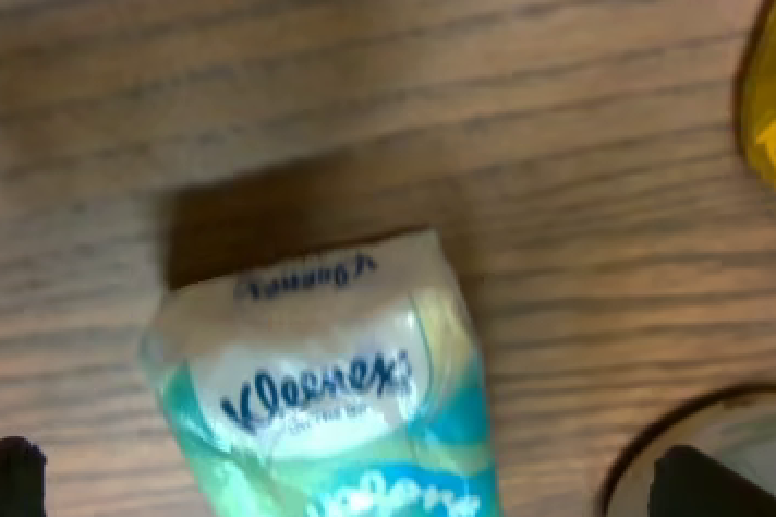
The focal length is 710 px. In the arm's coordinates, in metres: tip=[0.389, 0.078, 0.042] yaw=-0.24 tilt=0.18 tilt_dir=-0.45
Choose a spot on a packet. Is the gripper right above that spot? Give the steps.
Packet: at (312, 354)
Going straight down, the gripper lands at: (348, 403)
Gap right in the image ≈ -0.005 m
Gap up in the image ≈ 0.007 m
Image right, in the arm's axes = (cos(yaw), sin(yaw)) = (cos(-0.24), sin(-0.24)) = (0.971, -0.238)
Image up, in the arm's axes = (-sin(yaw), cos(yaw)) = (0.238, 0.971)
Move = gap right × image right + gap up × image up = -0.005 × (0.971, -0.238) + 0.007 × (0.238, 0.971) = (-0.003, 0.008) m
Goal = tip + move = (0.389, 0.078) + (-0.003, 0.008) = (0.386, 0.086) m
Distance to move = √((-0.003)² + 0.008²) = 0.009 m
Lined up (within 0.02 m)? 0.009 < 0.02, so yes
